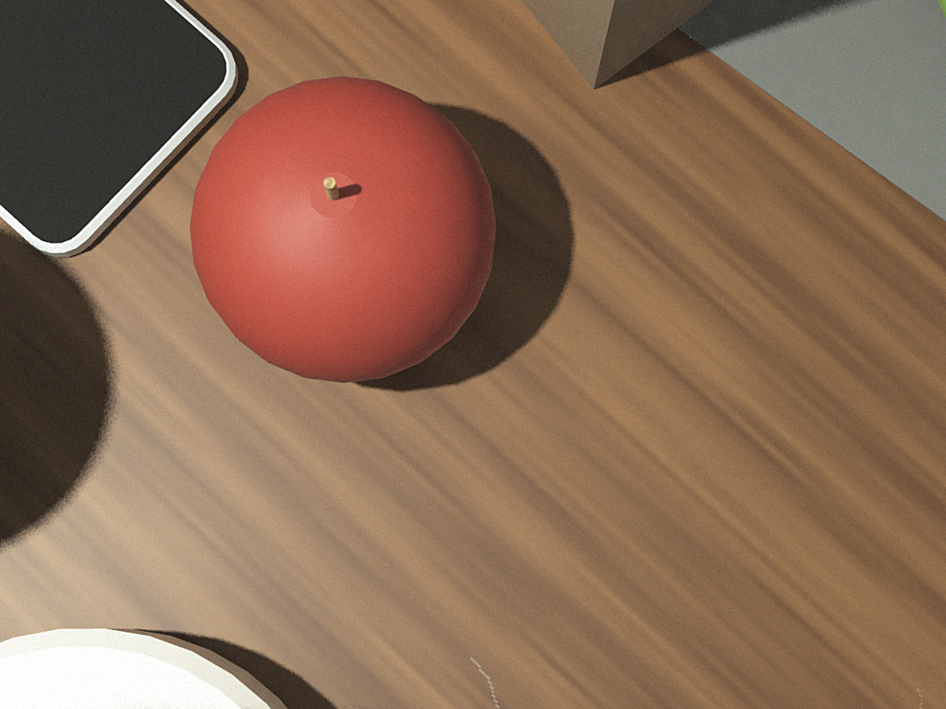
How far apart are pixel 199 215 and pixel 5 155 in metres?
0.07

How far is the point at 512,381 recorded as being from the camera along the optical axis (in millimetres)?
426

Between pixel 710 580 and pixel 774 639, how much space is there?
2.1 centimetres

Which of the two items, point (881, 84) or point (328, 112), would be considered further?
point (881, 84)

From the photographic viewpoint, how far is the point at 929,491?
421mm

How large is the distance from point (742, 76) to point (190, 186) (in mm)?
145

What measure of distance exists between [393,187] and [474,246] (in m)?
0.03

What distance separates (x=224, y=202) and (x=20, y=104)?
3.39 inches

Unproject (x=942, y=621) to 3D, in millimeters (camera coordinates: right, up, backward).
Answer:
(115, -66, -416)

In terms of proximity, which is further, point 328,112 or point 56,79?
point 56,79

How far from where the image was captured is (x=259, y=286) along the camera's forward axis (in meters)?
0.37

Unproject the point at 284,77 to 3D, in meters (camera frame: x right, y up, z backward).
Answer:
(-0.049, 0.072, -0.438)

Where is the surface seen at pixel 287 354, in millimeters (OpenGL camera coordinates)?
(-42, 0, -381)

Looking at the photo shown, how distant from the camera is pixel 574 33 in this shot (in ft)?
1.38

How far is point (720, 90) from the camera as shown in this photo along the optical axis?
0.44 m

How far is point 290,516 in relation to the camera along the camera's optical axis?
420 mm

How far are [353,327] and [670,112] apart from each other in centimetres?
11.6

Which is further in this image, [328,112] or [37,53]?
[37,53]

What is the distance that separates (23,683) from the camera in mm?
379

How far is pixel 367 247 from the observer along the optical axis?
1.199ft

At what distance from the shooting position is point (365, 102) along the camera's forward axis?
37.6 centimetres
